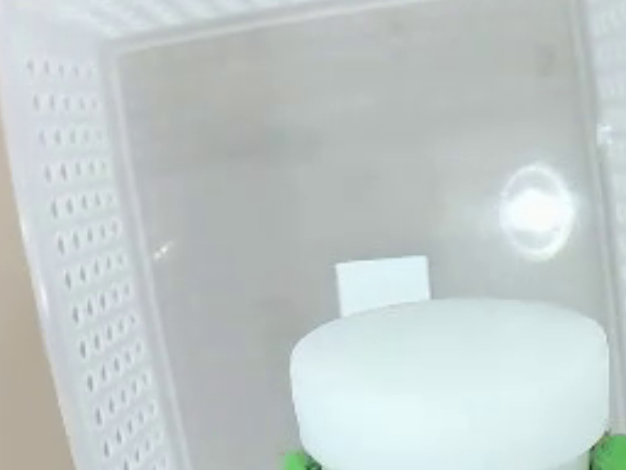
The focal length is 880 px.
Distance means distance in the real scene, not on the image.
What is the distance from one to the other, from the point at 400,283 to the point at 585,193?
0.260 feet

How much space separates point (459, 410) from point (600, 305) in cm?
23.1

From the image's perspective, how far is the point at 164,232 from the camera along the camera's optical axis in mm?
344

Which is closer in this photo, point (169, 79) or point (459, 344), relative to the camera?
point (459, 344)

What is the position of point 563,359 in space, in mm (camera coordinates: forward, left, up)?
(127, -37, -19)

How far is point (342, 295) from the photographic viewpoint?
34.1cm

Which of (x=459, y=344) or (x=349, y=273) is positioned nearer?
(x=459, y=344)

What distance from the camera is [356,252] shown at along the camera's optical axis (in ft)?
1.11

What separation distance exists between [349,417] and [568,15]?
23.9 cm

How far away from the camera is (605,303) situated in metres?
0.33

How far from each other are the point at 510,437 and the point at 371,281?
218 mm

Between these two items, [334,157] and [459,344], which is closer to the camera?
[459,344]

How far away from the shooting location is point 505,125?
326 millimetres

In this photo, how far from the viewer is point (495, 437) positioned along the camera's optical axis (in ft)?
0.39

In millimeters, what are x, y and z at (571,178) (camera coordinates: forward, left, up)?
(327, -98, 22)

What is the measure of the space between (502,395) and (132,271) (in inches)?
9.58

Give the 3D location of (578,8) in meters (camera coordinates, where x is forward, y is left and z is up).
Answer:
(0.317, -0.099, 0.087)

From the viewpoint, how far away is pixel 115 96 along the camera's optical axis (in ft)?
1.11

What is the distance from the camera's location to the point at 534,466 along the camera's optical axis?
0.12m

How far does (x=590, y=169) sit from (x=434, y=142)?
61mm

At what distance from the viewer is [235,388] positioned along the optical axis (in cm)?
35.0
